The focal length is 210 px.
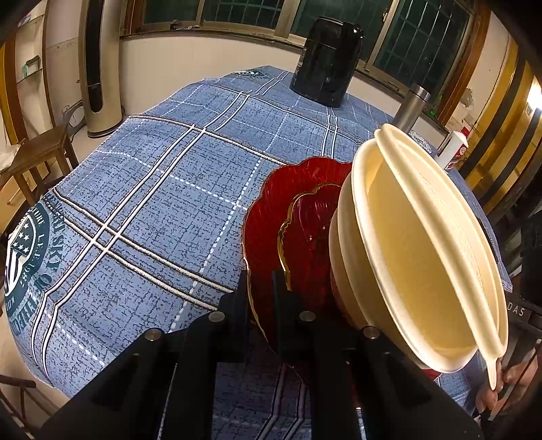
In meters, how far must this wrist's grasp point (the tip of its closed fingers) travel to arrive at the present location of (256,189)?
0.088

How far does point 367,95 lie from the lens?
1088 mm

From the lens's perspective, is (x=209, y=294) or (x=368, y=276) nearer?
(x=368, y=276)

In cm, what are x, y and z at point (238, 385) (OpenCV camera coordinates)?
(-1.2, 9.0, 8.9)

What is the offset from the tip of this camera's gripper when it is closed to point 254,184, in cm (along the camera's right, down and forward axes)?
(-0.5, -7.0, 6.2)

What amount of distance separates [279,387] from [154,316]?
3.34 inches

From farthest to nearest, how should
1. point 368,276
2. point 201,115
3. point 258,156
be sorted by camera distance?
point 201,115
point 258,156
point 368,276

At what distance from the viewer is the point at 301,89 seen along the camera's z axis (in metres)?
0.447

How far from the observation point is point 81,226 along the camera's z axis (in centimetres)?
11.9

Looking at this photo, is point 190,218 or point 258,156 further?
point 258,156

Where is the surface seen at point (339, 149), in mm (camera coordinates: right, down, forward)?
(123, -113, 295)

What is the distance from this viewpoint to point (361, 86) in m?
1.056

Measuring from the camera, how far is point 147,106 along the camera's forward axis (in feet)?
4.887

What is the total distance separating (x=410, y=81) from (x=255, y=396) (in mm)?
1872

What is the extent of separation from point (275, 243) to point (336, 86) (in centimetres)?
48.4

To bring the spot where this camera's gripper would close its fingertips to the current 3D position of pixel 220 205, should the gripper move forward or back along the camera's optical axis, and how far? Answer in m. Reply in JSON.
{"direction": "forward", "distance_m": 0.041}

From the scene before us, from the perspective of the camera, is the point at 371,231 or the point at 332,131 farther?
the point at 332,131

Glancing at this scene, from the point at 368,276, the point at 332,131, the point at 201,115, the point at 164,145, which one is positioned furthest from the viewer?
the point at 332,131

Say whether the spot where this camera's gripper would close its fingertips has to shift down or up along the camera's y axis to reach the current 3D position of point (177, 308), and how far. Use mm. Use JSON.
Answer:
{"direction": "down", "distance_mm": 18}

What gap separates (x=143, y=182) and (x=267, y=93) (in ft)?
1.123

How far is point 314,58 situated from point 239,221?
46.8 centimetres

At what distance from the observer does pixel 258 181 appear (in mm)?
197

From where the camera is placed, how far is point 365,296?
0.074m

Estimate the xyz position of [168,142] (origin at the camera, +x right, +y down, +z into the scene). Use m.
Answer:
(-0.096, -0.082, 0.190)

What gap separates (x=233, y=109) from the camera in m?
0.286

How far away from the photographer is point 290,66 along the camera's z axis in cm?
109.9

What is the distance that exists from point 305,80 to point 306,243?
480 mm
